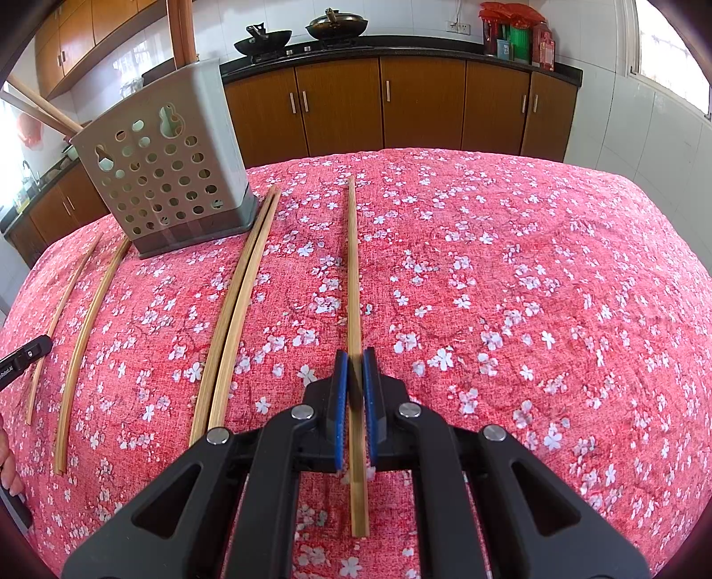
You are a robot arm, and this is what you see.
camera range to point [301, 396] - 4.8 inches
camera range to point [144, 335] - 5.8 inches
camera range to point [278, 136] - 46.0 inches
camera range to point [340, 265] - 6.9 inches
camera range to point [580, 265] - 6.3 inches
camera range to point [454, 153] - 11.5 inches
